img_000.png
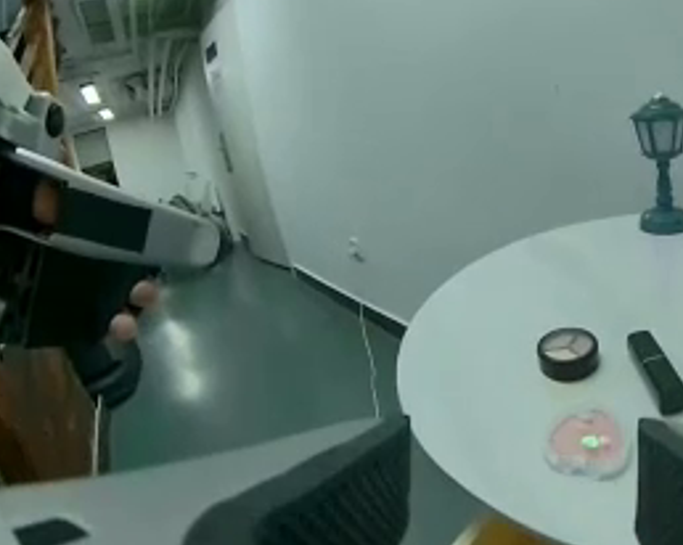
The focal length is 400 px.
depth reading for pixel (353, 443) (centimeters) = 9
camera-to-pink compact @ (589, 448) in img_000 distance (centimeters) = 21
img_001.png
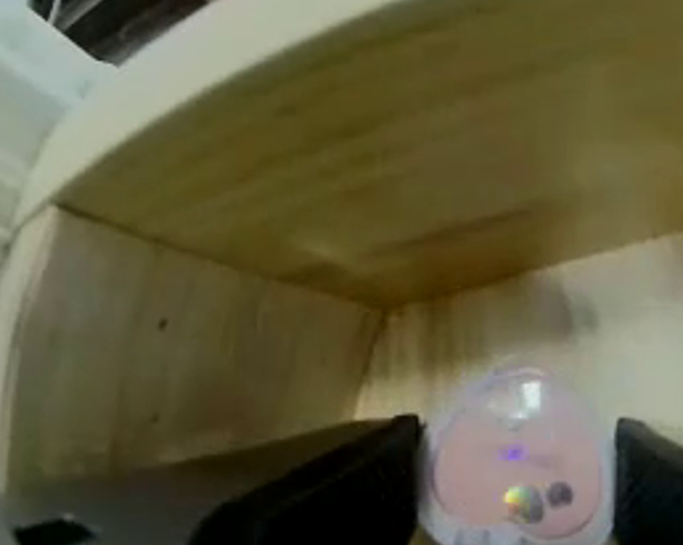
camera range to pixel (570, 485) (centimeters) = 8
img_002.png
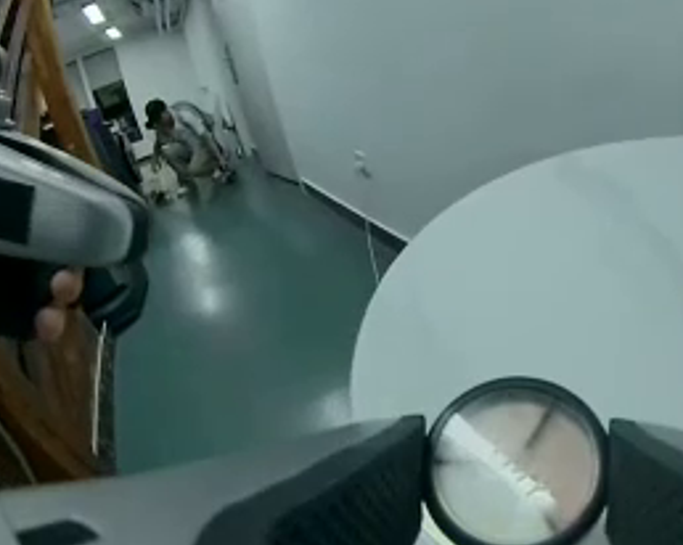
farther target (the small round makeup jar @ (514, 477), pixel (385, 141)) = pixel (385, 141)
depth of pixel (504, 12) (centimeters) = 68
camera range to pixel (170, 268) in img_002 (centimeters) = 264
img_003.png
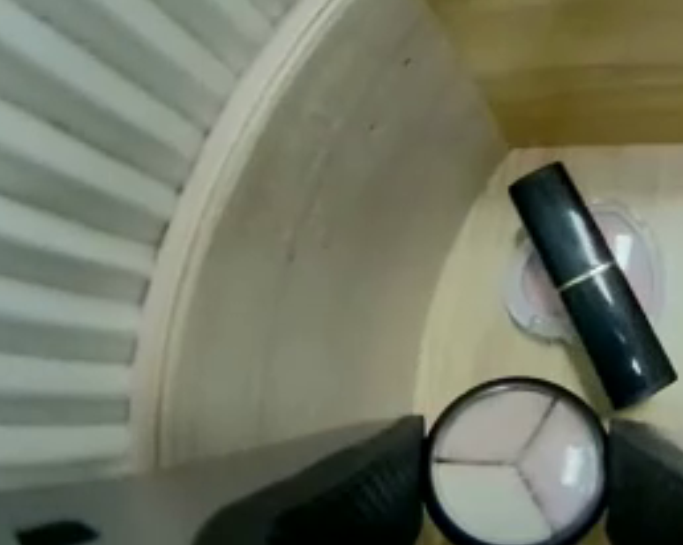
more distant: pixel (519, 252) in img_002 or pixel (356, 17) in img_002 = pixel (356, 17) in img_002
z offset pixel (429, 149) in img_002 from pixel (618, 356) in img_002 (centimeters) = 104
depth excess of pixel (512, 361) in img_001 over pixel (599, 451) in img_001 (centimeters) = 2
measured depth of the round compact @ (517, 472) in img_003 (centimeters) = 9
